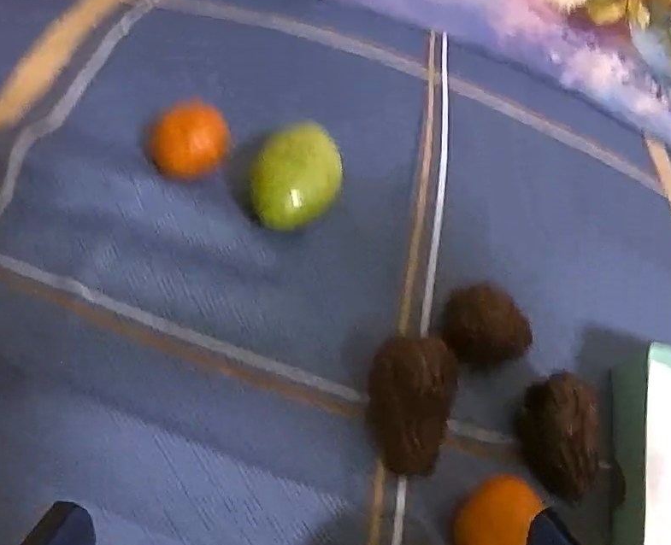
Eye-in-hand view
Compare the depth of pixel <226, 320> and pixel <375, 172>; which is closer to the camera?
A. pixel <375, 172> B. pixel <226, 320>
B
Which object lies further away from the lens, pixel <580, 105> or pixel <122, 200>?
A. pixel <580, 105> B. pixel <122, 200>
A
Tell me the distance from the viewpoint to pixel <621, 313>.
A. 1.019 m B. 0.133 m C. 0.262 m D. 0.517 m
C
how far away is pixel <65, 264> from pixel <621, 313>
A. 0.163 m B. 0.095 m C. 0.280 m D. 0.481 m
C
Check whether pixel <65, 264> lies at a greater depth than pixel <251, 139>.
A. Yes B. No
B
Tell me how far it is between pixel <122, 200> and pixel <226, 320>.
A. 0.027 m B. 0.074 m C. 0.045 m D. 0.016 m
B
